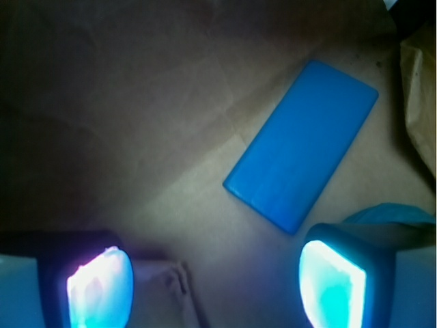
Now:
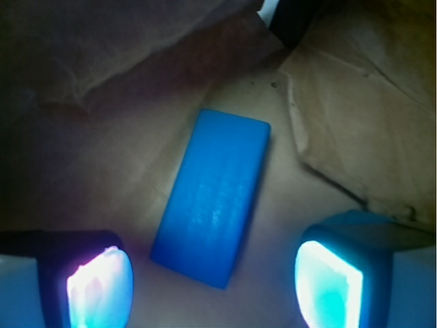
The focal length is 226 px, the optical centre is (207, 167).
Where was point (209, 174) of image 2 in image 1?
[304, 123]
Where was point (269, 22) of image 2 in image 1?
[390, 5]
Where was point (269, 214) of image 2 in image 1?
[345, 184]
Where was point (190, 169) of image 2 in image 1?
[286, 112]
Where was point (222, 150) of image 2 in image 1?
[324, 104]
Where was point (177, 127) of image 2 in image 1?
[275, 73]
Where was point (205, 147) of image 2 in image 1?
[306, 97]
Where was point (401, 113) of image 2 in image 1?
out of view
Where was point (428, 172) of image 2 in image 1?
out of view
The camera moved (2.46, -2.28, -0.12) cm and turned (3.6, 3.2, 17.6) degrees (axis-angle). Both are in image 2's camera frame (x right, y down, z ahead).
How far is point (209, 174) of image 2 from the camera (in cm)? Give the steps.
Match in image 1: (304, 123)
Lens distortion: small
Without the rotation = (304, 123) rotated by (-3.6, -3.2, -17.6) degrees = (273, 114)
Parallax in x = 273 - 209 = 64 px
Pixels from centre = 273 - 207 = 66 px
Depth = (focal length · move right - pixels from centre · move ahead) / parallax = (226 · 2.46 - 66 · (-0.12)) / 64 = (555.96 - (-7.92)) / 64 = 563.88 / 64 = 8.8 cm
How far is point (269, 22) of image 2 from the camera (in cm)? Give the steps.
Match in image 1: (390, 5)
Lens distortion: too large to triangulate
Depth ≈ 9.8 cm
